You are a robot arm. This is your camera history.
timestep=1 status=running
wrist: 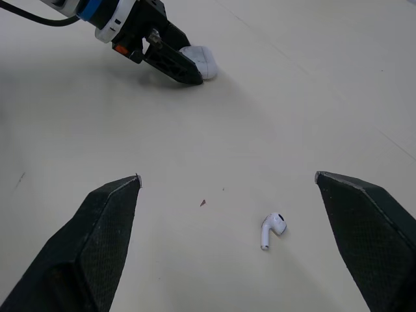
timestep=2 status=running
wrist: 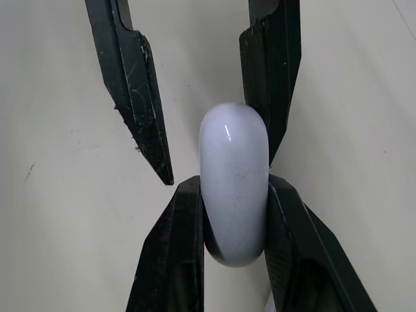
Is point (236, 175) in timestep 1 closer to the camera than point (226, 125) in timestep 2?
Nope
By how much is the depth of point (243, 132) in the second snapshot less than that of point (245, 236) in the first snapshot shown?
14 cm
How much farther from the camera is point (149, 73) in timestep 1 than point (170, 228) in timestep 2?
26 cm
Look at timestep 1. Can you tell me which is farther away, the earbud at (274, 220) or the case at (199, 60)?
The case
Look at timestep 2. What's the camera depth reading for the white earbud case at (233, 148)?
7 cm
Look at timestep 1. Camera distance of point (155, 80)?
32 cm
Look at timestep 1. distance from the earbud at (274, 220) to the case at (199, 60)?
21 cm
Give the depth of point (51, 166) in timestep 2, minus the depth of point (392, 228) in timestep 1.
12 cm
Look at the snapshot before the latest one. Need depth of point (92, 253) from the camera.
6 cm
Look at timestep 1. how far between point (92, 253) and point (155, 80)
28 cm
